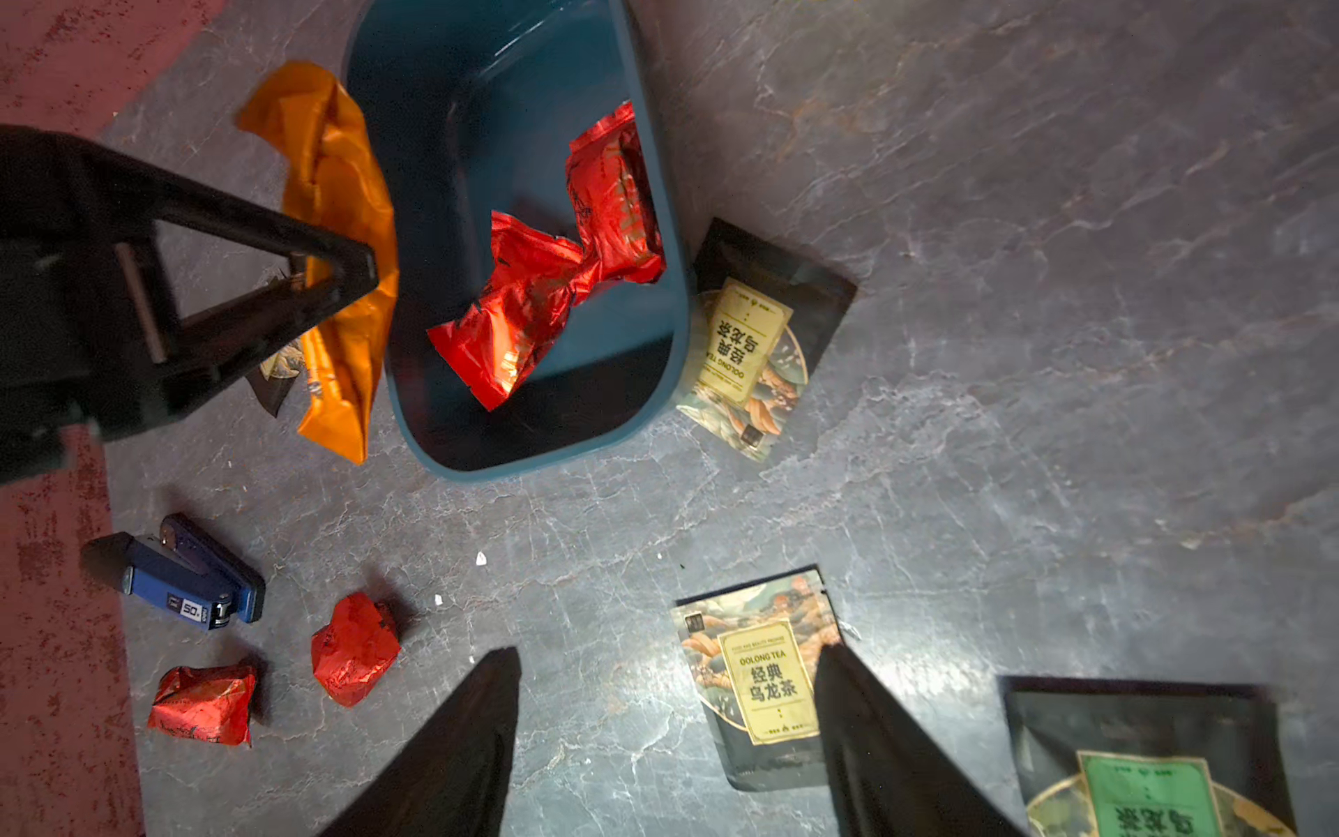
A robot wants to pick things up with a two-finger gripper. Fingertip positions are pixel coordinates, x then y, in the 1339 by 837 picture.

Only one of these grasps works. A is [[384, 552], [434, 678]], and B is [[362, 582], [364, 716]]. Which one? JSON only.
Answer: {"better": "B", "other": "slips"}

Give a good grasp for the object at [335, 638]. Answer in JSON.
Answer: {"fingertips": [[342, 591], [390, 696]]}

